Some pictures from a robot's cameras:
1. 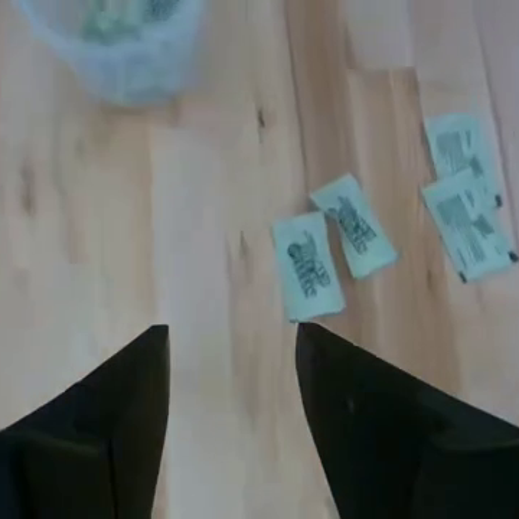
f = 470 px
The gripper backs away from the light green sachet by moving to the left.
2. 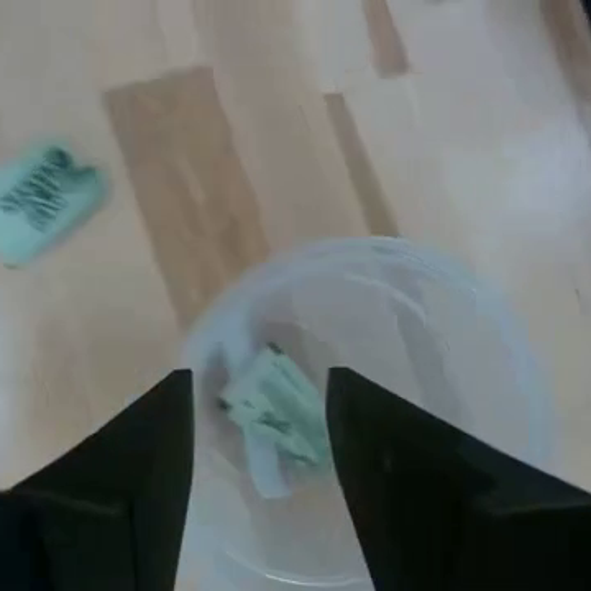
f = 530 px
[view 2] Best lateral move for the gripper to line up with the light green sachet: left.
